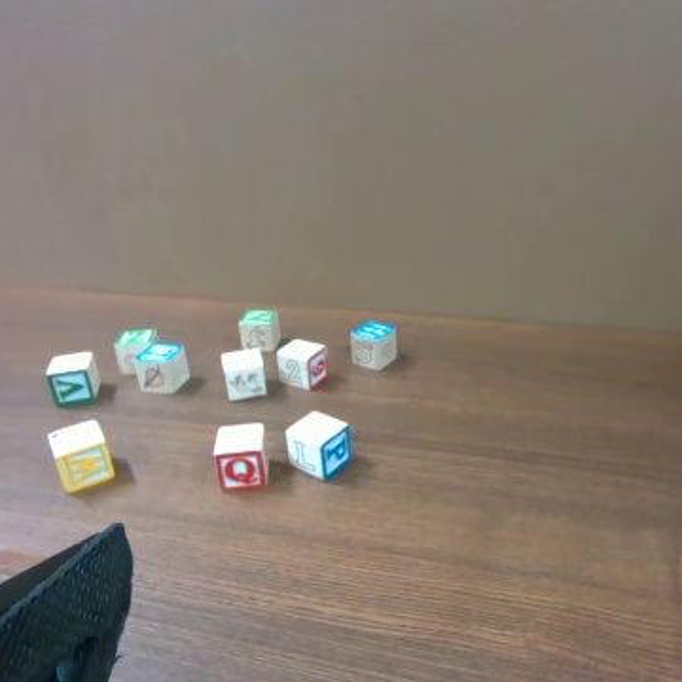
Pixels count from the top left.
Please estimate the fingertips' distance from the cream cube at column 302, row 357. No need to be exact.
16 in

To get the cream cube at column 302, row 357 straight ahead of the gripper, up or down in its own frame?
down

